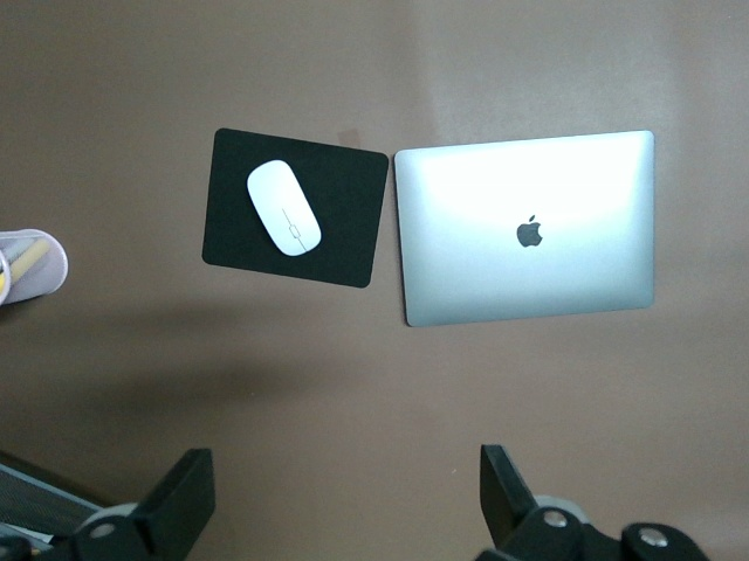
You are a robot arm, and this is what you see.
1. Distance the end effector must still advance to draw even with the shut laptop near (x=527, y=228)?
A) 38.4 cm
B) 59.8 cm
A) 38.4 cm
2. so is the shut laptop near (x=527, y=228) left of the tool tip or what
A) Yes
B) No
B) No
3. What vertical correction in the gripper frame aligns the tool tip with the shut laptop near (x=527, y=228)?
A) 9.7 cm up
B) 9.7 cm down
A) 9.7 cm up
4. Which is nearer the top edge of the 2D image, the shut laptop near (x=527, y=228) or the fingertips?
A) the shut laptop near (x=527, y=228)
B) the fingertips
A) the shut laptop near (x=527, y=228)
